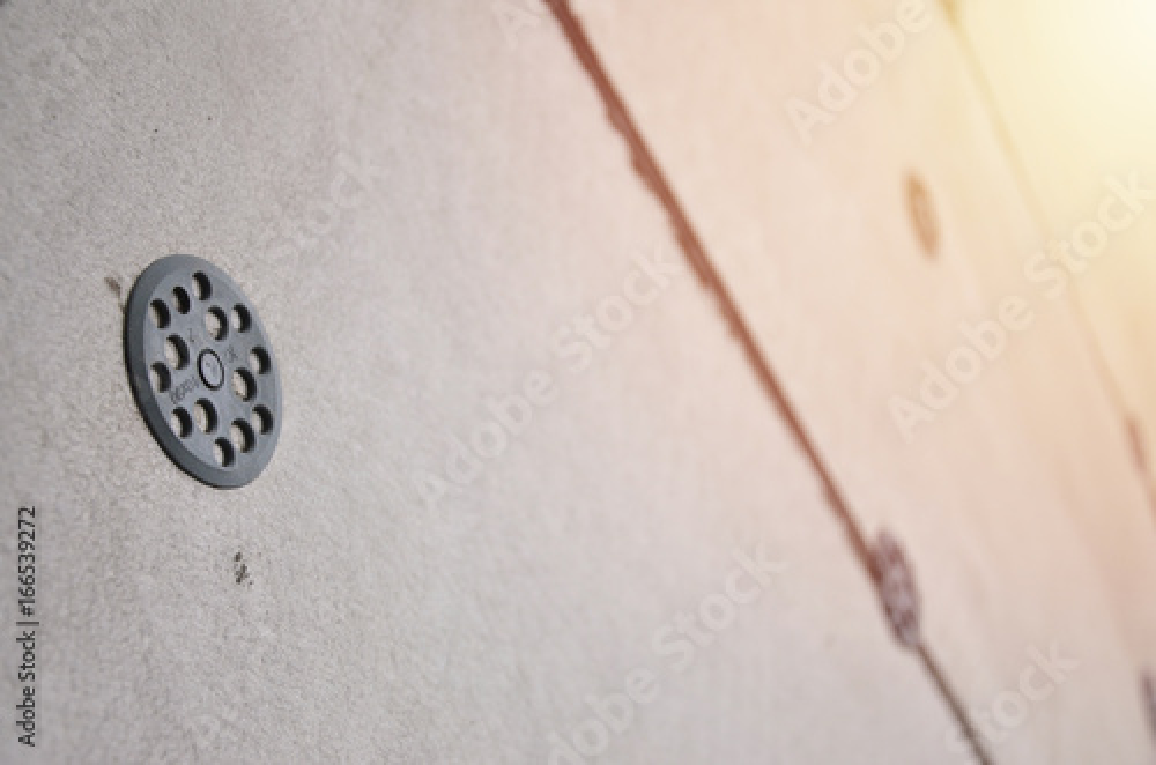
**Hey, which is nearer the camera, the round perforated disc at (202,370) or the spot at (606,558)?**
the round perforated disc at (202,370)

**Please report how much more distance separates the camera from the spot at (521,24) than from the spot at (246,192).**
15.2 centimetres

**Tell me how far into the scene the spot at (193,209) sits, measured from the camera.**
46.6 centimetres

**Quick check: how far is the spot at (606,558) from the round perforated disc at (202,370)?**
20.5 centimetres

